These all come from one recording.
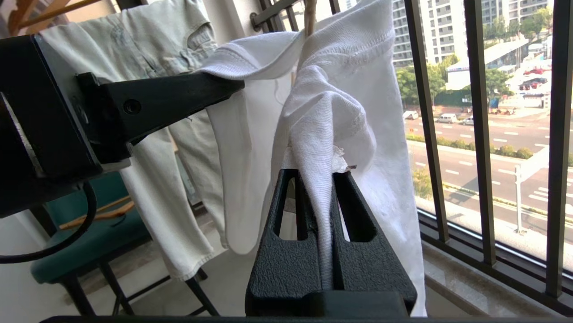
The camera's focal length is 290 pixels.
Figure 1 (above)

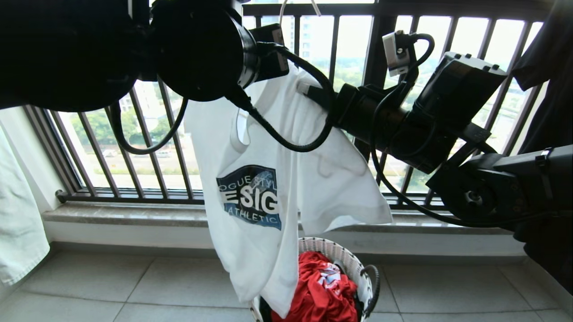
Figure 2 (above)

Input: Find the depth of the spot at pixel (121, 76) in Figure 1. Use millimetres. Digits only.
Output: 806
